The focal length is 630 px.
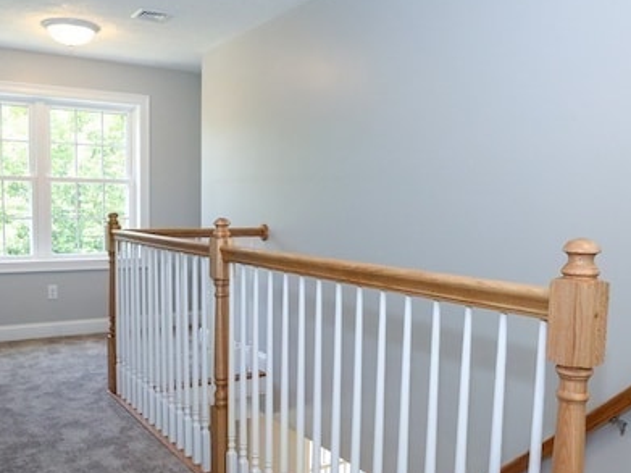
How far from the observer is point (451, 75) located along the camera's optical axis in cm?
289

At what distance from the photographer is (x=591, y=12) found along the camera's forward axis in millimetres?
2295

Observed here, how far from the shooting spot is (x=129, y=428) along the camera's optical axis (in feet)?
10.5

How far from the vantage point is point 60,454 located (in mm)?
2879

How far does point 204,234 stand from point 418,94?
195 centimetres

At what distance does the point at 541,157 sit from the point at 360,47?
1.41m

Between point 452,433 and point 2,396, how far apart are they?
2.68 m

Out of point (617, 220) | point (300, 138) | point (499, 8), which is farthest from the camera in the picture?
point (300, 138)

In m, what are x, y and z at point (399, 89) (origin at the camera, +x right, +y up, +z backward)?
(0.42, 0.73, -3.19)

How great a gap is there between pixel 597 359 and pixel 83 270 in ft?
17.1

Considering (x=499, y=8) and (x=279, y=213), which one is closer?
(x=499, y=8)

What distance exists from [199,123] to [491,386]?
4.31 metres

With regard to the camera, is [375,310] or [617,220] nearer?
[617,220]

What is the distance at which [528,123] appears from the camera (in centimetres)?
252

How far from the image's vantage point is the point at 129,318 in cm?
349

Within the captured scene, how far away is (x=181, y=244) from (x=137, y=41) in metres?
2.75

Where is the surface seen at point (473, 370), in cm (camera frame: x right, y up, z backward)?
(69, -58, -269)

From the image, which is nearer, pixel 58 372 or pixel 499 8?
pixel 499 8

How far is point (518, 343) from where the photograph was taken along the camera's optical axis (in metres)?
2.49

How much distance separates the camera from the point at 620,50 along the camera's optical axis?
2191 mm

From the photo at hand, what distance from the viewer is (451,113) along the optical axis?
2.88 metres

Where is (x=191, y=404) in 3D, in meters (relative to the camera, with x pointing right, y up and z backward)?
(-0.60, -0.81, -3.04)

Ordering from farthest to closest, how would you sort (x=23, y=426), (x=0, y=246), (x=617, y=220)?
1. (x=0, y=246)
2. (x=23, y=426)
3. (x=617, y=220)
